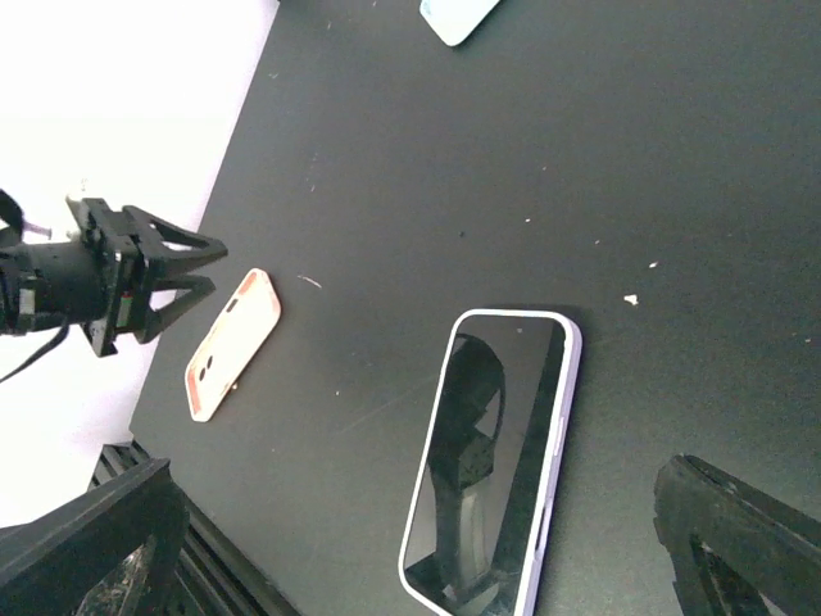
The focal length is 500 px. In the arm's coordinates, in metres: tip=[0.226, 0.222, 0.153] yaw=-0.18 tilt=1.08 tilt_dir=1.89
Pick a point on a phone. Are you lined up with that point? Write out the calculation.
Phone: pixel (475, 542)
Spot straight below the gripper: (672, 514)
Error right in the picture ≈ -0.089 m
Error up in the picture ≈ -0.010 m
Picture right, in the arm's axes = (cos(yaw), sin(yaw)) = (cos(-0.18), sin(-0.18)) = (0.984, -0.179)
Picture up, in the arm's axes = (-sin(yaw), cos(yaw)) = (0.179, 0.984)
Move = error right * picture right + error up * picture up = -0.089 * (0.984, -0.179) + (-0.010) * (0.179, 0.984) = (-0.089, 0.006) m
Goal = tip + move = (0.226, 0.222) + (-0.089, 0.006) = (0.137, 0.228) m
Distance to move = sqrt((-0.089)^2 + 0.006^2) = 0.089 m
Lined up (within 0.02 m)? 0.089 >= 0.02, so no
